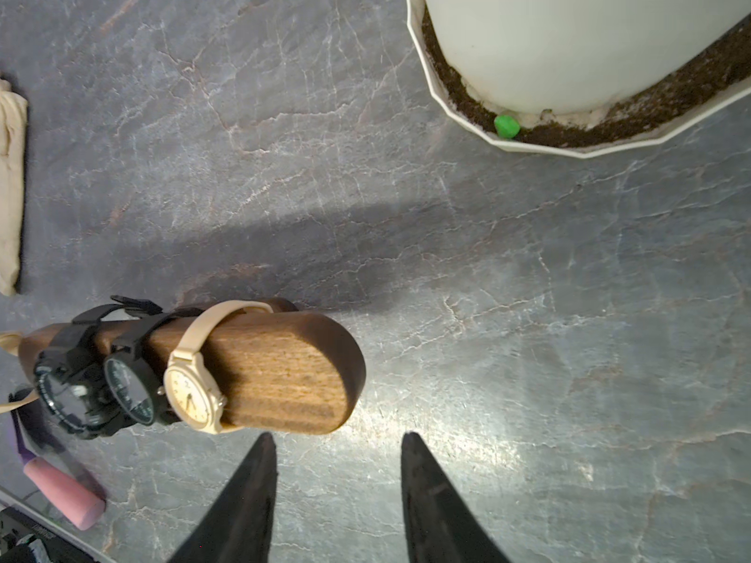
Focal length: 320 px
Query: Is the gripper to the right of the beige watch near <197, 399>? Yes or no?
Result: Yes.
Query: From the beige watch near <197, 399>, in which camera directions and by how much does the brown wooden stand near <284, 362> lie? Left/right, up/down, forward/back please. Answer in mm. No need to be exact.
Result: 41 to the right, 18 up, 10 back
